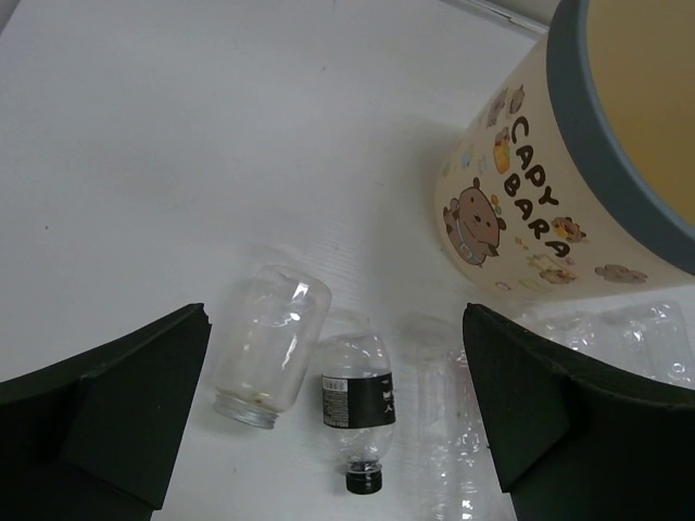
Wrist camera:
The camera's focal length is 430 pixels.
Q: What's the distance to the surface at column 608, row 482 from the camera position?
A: In this image, the depth of the surface at column 608, row 482 is roughly 69 mm.
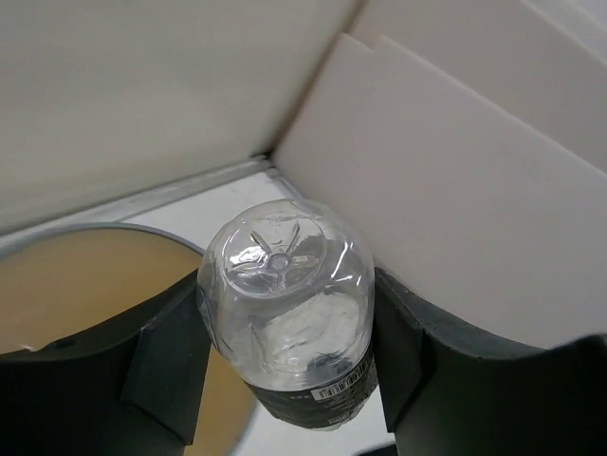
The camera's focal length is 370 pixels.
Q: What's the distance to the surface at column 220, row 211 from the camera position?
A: In this image, the depth of the surface at column 220, row 211 is roughly 742 mm.
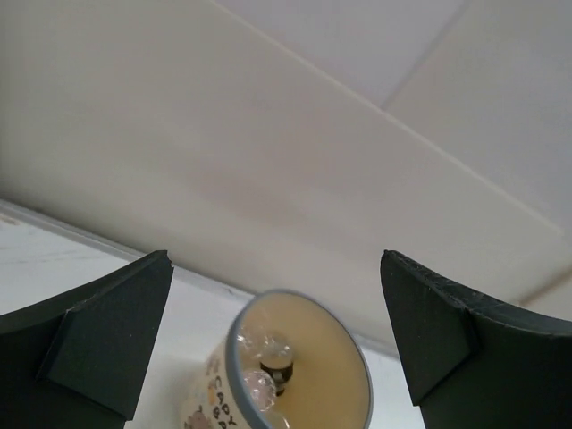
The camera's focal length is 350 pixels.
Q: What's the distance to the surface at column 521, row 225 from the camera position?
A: In this image, the depth of the surface at column 521, row 225 is roughly 761 mm.
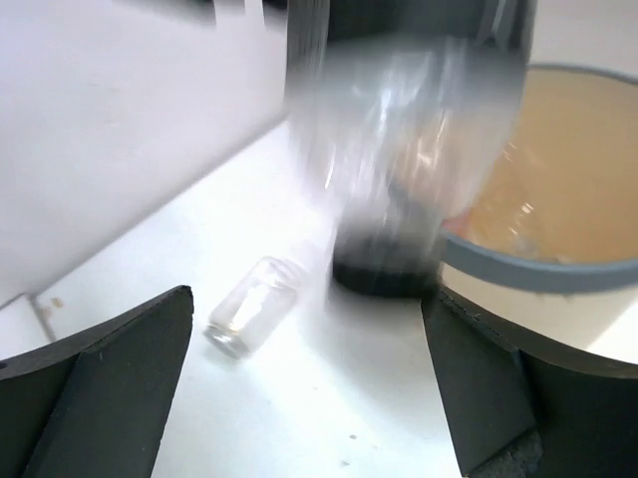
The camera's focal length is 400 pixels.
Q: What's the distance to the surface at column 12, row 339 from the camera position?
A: In this image, the depth of the surface at column 12, row 339 is roughly 593 mm.
